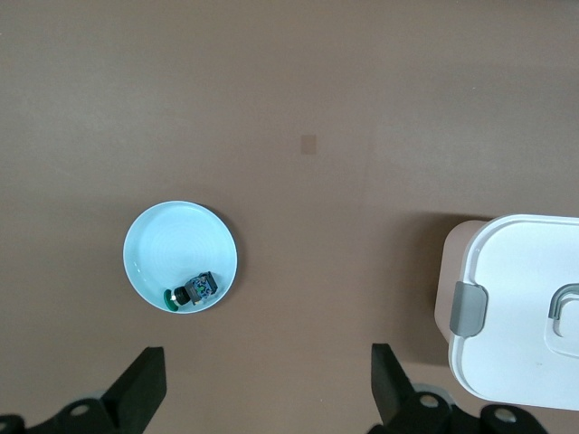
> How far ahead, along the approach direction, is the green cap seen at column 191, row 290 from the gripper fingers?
384 millimeters
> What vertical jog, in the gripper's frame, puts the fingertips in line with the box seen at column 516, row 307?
63 millimeters down
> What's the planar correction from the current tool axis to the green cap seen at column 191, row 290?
150 millimeters to the left; 83 millimeters down
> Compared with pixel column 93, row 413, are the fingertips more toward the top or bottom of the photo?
top
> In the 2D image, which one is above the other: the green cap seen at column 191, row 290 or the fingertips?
the green cap seen at column 191, row 290
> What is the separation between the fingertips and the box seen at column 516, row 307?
375 millimeters
